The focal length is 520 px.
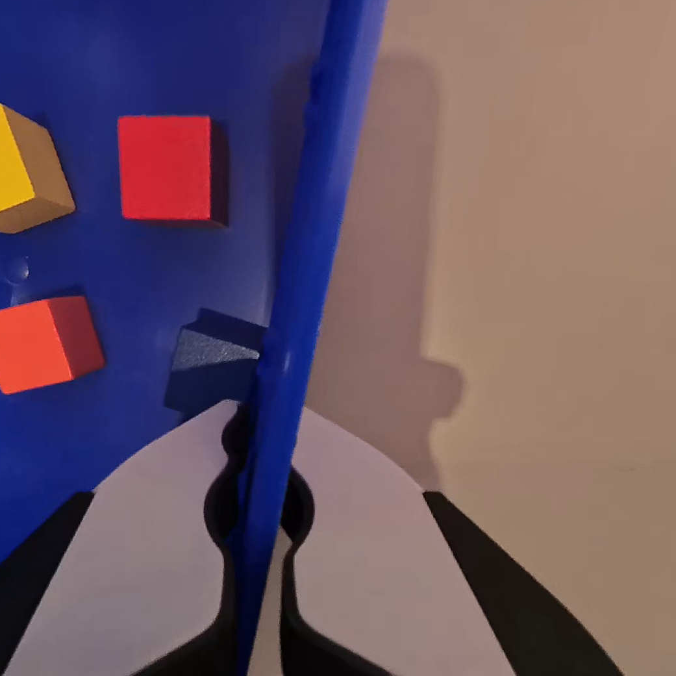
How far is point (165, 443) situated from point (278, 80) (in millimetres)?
115

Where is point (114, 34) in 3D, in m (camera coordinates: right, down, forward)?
(-0.067, -0.087, 0.165)

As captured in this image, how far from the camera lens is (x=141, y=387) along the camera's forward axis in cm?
17.5

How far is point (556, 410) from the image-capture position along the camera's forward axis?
0.183 m

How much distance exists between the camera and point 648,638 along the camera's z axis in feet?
0.629

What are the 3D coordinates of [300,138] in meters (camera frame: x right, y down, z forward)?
(-0.013, -0.056, 0.168)

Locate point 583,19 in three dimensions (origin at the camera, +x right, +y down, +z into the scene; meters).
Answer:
(0.064, -0.083, 0.173)

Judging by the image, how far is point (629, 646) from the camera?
192mm

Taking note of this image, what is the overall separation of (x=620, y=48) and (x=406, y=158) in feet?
0.200

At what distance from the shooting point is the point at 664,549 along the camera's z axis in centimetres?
18.8

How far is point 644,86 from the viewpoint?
17.5cm

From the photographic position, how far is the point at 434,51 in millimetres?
173

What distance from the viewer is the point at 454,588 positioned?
75 millimetres

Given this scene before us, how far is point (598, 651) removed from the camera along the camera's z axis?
2.65 inches
